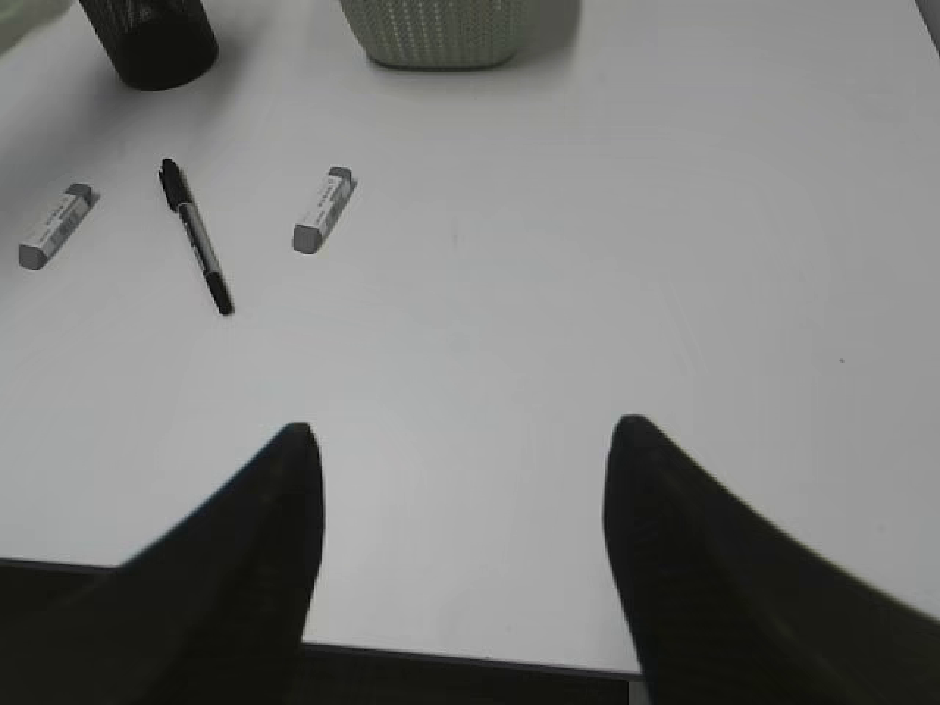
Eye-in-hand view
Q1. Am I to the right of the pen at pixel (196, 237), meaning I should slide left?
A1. Yes

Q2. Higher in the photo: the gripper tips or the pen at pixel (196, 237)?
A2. The pen at pixel (196, 237)

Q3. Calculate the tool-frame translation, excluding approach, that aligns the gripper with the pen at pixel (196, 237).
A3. Left: 158 millimeters, down: 60 millimeters

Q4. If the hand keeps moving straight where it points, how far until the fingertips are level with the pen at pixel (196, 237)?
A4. Roughly 329 millimeters

